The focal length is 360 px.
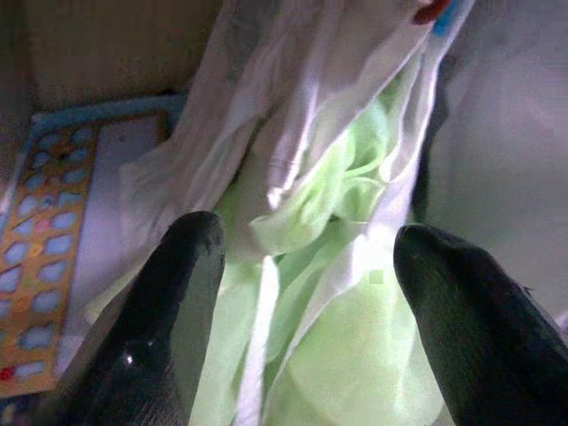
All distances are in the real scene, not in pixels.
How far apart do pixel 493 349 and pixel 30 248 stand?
55.5 cm

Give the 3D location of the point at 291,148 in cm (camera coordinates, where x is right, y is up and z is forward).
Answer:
(0.3, 4.0, 22.4)

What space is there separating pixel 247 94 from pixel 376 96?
0.092 metres

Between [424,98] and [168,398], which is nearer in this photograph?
[168,398]

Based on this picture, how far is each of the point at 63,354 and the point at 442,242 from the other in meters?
0.456

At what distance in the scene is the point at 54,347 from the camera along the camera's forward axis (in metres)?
0.407

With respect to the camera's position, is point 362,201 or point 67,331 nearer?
point 362,201

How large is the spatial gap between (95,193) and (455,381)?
541mm

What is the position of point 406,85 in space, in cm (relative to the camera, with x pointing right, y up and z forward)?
(7.3, 7.9, 22.3)

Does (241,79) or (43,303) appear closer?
(241,79)

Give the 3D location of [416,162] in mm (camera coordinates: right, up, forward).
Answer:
(87, 33, 242)

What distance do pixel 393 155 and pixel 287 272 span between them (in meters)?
0.123

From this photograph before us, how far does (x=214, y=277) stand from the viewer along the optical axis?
9.1 cm

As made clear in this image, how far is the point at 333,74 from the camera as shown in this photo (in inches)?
8.07

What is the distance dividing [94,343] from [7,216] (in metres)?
0.568

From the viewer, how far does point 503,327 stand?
0.061m

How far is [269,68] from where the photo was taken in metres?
0.241

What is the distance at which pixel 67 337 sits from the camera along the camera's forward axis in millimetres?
413

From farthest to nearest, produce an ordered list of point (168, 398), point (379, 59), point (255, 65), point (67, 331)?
point (67, 331)
point (255, 65)
point (379, 59)
point (168, 398)

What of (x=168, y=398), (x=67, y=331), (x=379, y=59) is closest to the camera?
(x=168, y=398)

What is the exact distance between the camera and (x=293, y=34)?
0.225 m

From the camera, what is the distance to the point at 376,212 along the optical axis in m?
0.252

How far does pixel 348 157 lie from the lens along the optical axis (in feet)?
0.759
